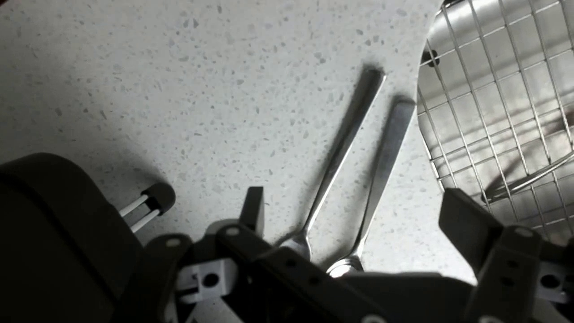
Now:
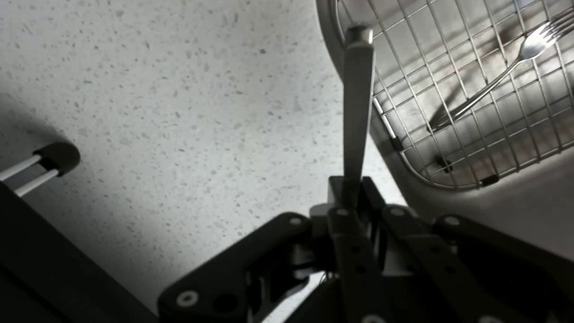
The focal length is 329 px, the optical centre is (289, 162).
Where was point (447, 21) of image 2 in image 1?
[512, 98]
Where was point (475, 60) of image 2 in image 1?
[539, 138]
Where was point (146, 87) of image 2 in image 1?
[248, 145]
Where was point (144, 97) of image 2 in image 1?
[244, 153]
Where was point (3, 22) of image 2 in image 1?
[140, 78]
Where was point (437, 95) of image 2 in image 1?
[496, 167]
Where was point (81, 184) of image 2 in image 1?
[168, 221]
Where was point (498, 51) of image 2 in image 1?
[564, 132]
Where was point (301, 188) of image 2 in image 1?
[374, 254]
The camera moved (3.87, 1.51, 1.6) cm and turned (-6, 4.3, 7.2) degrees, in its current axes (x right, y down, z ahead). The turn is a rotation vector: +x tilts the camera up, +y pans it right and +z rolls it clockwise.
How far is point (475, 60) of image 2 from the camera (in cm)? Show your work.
Same point in image 1: (539, 138)
Lens distortion: small
Without the rotation = (539, 138) rotated by (6, -4.3, -7.2) degrees = (499, 76)
Disparity in x = 499 - 475 = 24 px
Pixels from centre = 499 - 289 = 210 px
Depth = (focal length * move right - pixels from centre * move ahead) / disparity = (329 * 3.87 - 210 * 1.6) / 24 = (1273.23 - 336) / 24 = 937.23 / 24 = 39.1 cm
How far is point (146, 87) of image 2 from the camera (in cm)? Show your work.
Same point in image 1: (248, 145)
Lens distortion: small
Without the rotation = (248, 145) rotated by (6, -4.3, -7.2) degrees = (218, 117)
Disparity in x = 218 - 146 = 72 px
Pixels from centre = 218 - 289 = -71 px
Depth = (focal length * move right - pixels from centre * move ahead) / disparity = (329 * 3.87 - (-71) * 1.6) / 72 = (1273.23 - (-113.6)) / 72 = 1386.83 / 72 = 19.3 cm
